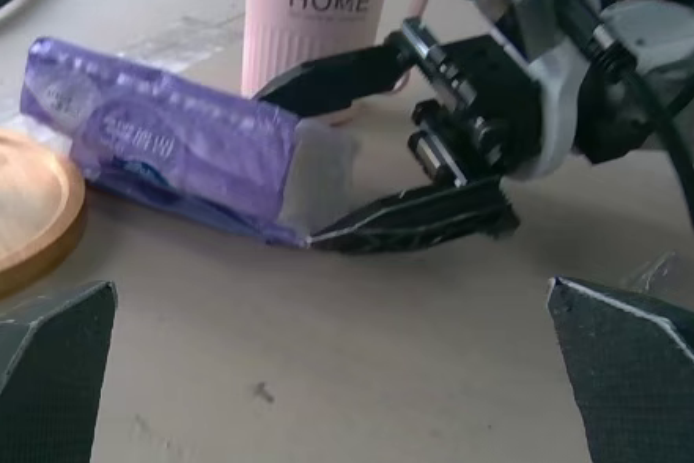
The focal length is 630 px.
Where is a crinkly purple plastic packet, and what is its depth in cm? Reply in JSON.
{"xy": [199, 151], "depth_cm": 22.5}
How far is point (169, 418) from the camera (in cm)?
18.7
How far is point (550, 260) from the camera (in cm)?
27.5
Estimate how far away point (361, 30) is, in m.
0.336
